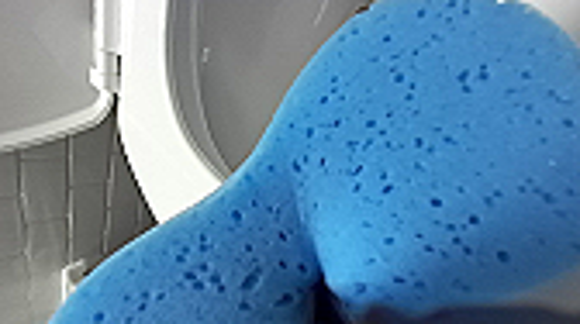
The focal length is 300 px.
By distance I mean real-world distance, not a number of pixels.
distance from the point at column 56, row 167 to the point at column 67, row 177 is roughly 3 cm
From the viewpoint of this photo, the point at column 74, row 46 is 29 cm away.
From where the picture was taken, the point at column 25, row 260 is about 67 cm away.
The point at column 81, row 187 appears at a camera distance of 67 cm.
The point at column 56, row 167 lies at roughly 61 cm from the camera.
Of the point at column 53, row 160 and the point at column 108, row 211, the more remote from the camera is the point at column 108, row 211.
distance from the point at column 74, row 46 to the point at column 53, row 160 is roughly 41 cm
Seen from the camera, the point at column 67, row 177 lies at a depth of 63 cm.
